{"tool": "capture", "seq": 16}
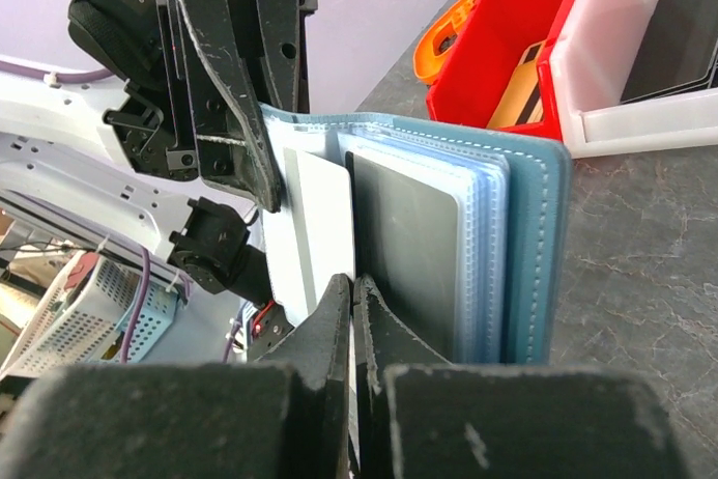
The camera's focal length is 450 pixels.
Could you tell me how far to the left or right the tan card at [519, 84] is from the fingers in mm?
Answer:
Right 151 mm.
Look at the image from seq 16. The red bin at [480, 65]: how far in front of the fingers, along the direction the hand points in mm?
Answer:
Around 295 mm.
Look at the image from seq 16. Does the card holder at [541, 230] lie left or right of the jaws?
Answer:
Right.
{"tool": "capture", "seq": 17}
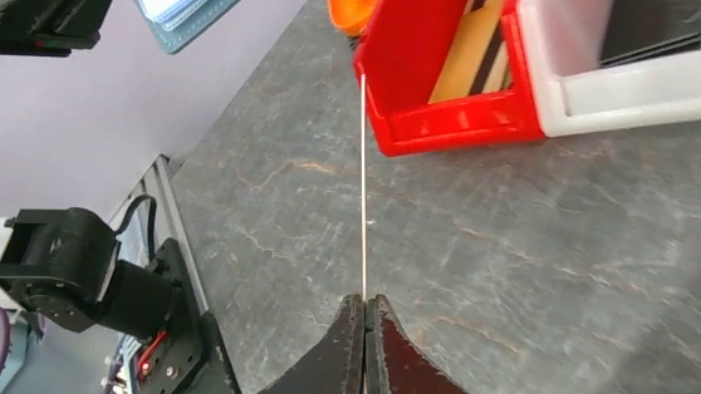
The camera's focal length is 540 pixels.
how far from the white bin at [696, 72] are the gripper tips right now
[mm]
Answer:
Around 182 mm.
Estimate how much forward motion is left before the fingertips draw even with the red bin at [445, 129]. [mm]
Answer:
Around 179 mm.
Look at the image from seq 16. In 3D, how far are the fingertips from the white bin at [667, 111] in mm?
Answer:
Around 215 mm.
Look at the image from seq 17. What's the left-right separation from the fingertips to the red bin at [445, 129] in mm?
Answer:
Right 46 mm.
